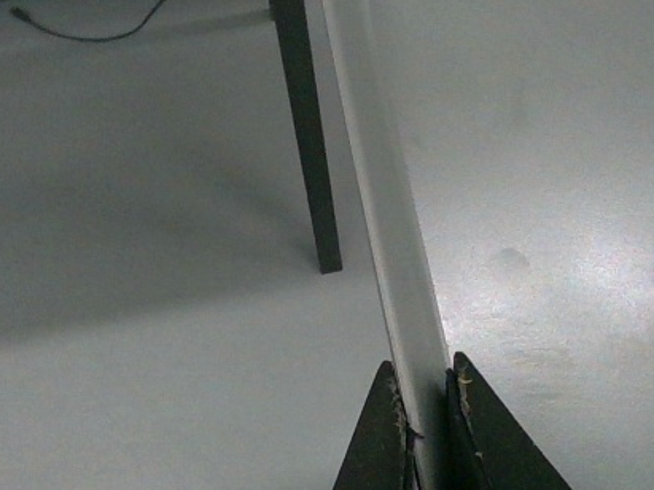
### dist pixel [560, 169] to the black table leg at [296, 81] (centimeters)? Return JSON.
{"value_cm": 68}

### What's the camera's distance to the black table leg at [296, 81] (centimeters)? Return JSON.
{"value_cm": 77}

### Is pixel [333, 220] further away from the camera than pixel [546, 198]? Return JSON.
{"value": true}

